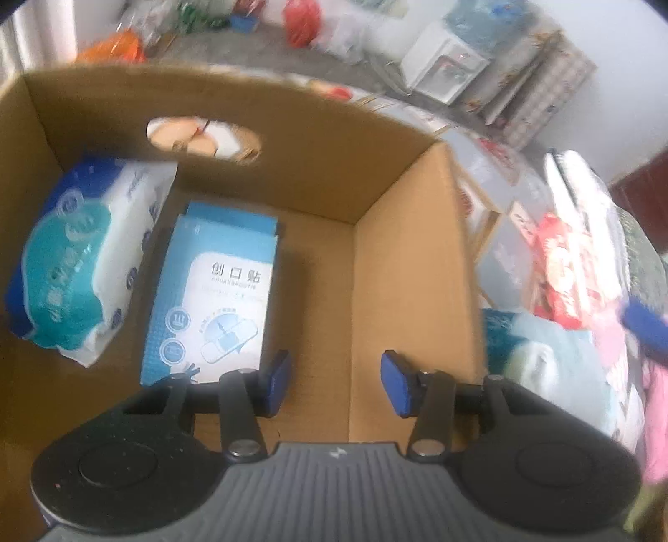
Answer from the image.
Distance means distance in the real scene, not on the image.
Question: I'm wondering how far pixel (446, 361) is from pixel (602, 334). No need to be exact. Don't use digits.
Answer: Thirty-seven centimetres.

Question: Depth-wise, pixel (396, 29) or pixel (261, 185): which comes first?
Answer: Pixel (261, 185).

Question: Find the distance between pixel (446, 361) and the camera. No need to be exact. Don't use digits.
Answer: Thirteen centimetres.

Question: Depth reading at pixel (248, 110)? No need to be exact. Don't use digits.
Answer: Fifteen centimetres.

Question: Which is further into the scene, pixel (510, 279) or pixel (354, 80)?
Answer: Pixel (354, 80).

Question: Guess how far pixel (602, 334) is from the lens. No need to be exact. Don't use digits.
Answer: Thirty-one centimetres.

